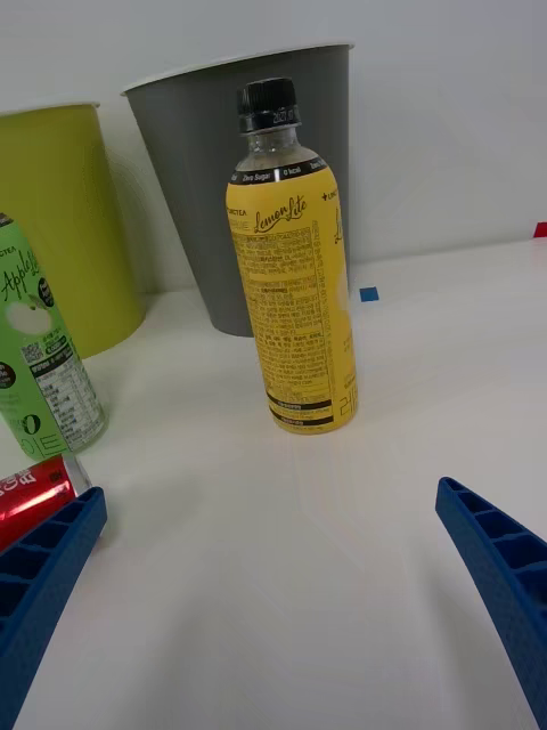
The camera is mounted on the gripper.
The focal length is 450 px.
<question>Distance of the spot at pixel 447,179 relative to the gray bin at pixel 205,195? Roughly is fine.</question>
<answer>12 inches.</answer>
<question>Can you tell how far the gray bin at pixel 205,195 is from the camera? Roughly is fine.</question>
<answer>15 inches.</answer>
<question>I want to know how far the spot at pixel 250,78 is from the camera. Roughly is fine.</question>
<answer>12 inches.</answer>
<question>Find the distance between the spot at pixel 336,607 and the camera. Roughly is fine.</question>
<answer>8 inches.</answer>
